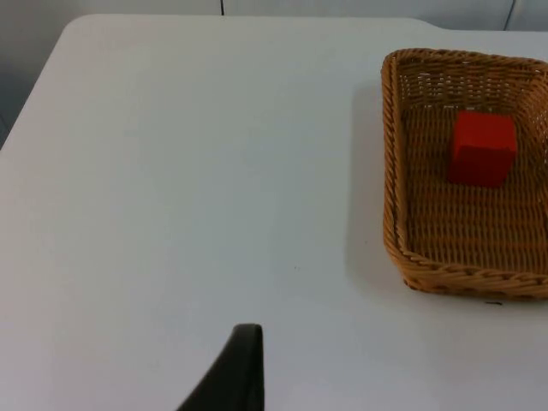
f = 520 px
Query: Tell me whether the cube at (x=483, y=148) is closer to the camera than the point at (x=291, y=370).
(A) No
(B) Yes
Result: (A)
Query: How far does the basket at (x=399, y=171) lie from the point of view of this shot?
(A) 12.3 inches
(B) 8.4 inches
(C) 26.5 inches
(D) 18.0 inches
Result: (D)
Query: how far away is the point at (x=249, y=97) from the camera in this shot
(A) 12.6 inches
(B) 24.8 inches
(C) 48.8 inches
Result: (B)
